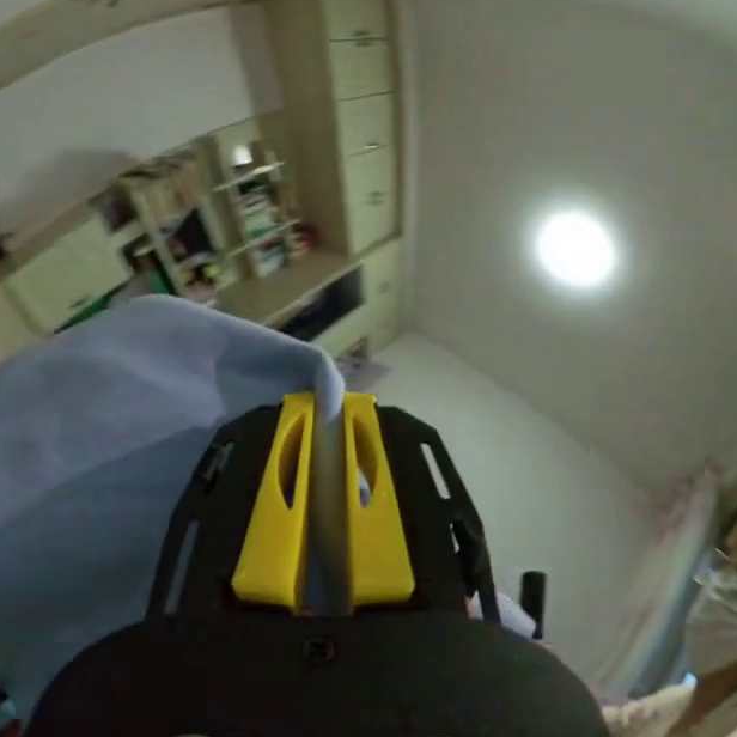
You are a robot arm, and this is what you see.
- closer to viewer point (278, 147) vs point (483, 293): point (278, 147)
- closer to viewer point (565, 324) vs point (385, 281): point (565, 324)
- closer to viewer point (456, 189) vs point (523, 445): point (456, 189)
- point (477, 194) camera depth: 2.40 meters
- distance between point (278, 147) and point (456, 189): 1.44 meters
